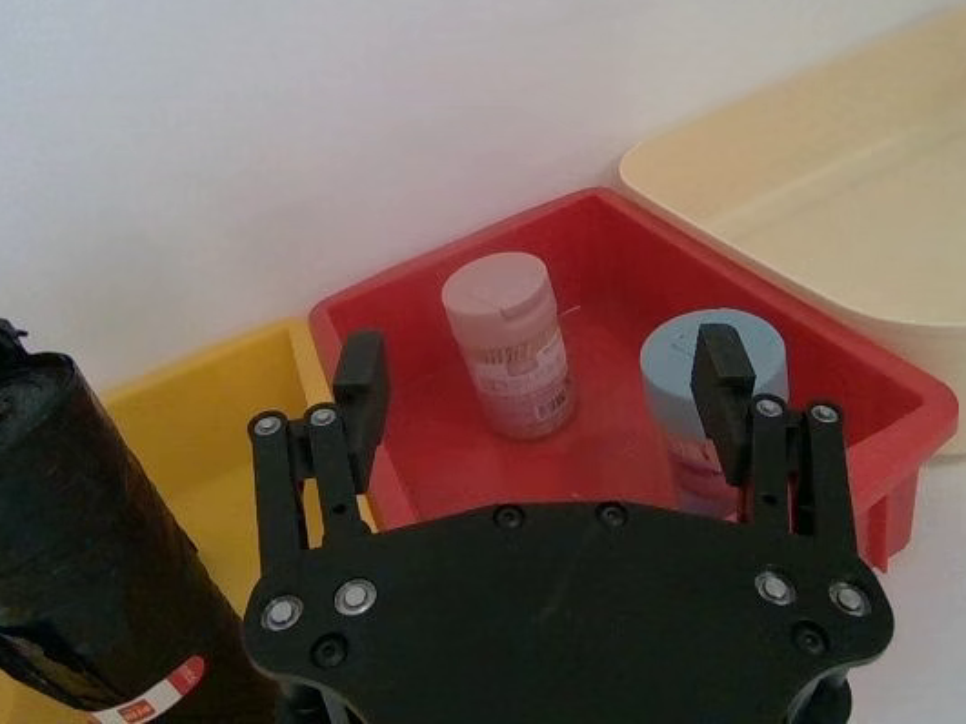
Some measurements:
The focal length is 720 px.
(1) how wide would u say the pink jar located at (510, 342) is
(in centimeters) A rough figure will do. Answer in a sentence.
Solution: A grasp on the pink jar located at (510, 342) requires a jaw opening of about 5 centimeters.
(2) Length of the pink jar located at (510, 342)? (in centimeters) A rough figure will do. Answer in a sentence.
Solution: End to end, the pink jar located at (510, 342) spans about 9 centimeters.
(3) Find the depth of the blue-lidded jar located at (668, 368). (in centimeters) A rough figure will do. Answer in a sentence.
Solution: The range from the camera to the blue-lidded jar located at (668, 368) is 26 centimeters.
